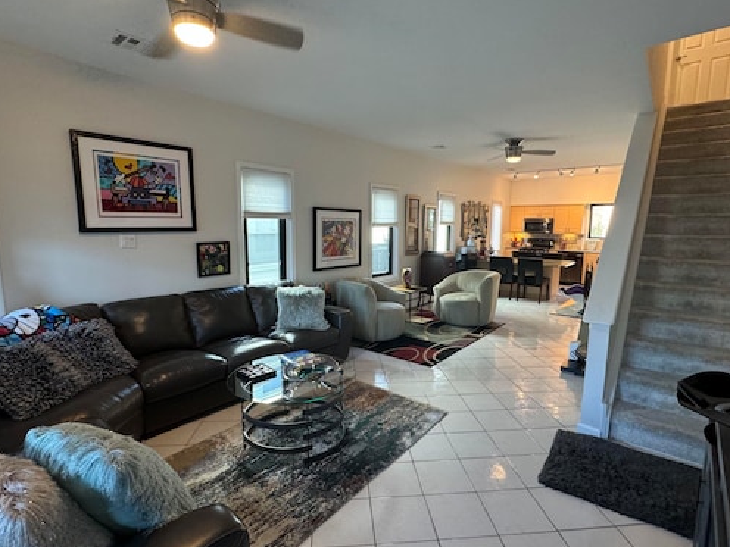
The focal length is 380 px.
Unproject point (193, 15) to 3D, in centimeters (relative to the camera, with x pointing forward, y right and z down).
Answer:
(169, -75, -113)

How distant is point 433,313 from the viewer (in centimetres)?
593

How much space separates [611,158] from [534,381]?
4743mm

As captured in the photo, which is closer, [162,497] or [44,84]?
[162,497]

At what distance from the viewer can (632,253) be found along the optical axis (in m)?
3.17

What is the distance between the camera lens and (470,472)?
226 cm

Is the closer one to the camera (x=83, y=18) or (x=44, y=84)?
(x=83, y=18)

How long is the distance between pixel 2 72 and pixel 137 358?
6.69ft

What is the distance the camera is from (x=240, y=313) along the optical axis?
3.59 m

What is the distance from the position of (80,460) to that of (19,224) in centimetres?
234

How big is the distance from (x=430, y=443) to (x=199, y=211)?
9.19ft

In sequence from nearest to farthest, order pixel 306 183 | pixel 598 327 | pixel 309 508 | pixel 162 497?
pixel 162 497
pixel 309 508
pixel 598 327
pixel 306 183

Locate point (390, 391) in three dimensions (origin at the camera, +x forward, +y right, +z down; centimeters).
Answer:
(330, 23, 103)

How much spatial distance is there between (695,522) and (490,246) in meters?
7.49

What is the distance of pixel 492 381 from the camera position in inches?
138

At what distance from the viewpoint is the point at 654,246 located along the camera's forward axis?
11.5 feet

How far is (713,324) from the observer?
2.84 meters

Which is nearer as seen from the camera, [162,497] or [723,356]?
[162,497]

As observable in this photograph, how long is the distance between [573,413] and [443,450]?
1198mm

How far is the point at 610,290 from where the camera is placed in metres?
2.65

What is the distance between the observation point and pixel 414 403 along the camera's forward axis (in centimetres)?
308

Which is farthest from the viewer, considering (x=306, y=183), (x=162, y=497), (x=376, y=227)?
(x=376, y=227)

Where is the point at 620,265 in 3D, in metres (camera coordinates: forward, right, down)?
(2.74, 1.84, -0.06)
